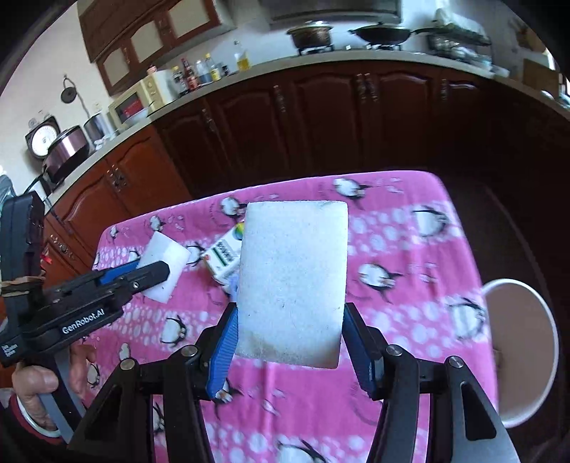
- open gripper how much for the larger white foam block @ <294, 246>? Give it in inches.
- 2.0 in
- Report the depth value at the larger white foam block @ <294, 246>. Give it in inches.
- 4.2 in
